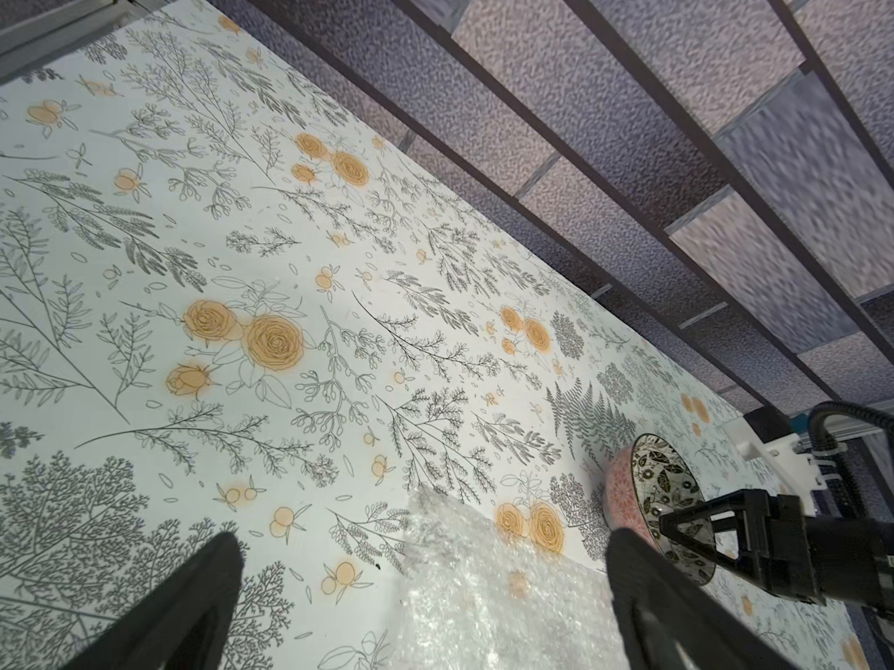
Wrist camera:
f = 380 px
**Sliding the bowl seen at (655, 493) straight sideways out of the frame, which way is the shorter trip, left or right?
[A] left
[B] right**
B

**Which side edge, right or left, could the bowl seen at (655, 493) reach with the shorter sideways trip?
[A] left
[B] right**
B

